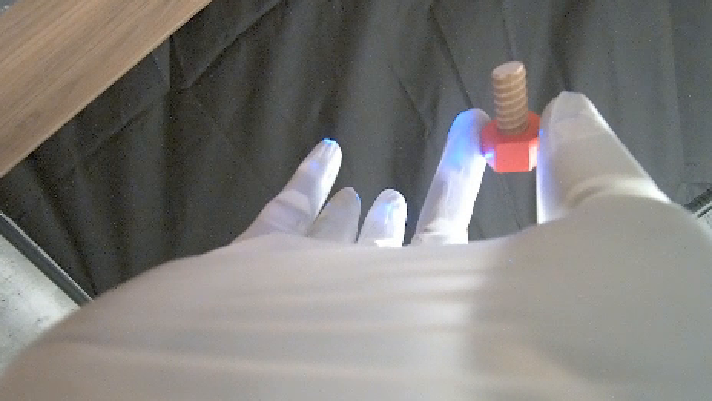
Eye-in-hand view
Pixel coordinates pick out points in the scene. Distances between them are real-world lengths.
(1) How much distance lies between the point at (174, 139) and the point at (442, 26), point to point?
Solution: 18 in
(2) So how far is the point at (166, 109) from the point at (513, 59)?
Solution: 23 in
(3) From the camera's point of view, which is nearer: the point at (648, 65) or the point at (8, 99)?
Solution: The point at (8, 99)
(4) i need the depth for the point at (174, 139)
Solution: 23 in
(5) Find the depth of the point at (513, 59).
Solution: 23 in
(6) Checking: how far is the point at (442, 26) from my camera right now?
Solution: 22 in
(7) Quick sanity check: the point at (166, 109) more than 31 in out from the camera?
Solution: Nope
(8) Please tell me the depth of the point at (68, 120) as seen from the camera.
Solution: 22 in
